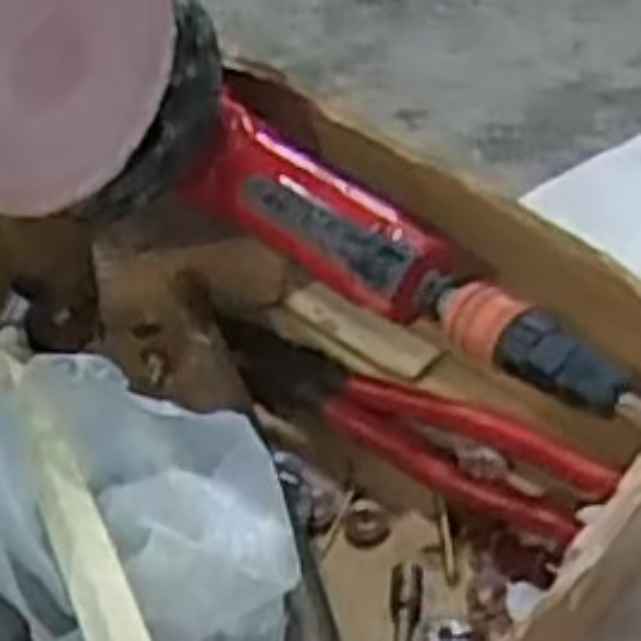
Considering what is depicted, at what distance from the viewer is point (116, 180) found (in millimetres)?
542

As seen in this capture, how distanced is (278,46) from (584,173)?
93.1cm

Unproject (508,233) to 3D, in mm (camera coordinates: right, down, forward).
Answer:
(76, -36, 573)

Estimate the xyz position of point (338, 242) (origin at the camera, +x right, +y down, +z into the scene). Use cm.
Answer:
(0.7, -3.0, 55.3)

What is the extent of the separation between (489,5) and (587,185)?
0.970m

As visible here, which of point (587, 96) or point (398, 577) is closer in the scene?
point (398, 577)

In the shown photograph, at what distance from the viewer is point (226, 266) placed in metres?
0.640

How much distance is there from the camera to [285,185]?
575mm

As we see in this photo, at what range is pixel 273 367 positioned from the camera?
2.086 ft

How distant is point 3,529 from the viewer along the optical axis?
494mm

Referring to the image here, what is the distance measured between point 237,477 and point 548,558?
15.7 centimetres

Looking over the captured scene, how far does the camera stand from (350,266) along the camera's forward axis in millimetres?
553

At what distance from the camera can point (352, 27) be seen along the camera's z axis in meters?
1.866

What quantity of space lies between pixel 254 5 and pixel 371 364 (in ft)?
4.361

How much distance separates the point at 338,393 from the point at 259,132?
121 mm

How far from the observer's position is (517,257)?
570 millimetres

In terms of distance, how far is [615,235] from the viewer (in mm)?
948

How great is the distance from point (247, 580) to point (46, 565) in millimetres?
82

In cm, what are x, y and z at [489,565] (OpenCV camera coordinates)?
(6.9, 10.1, 57.8)
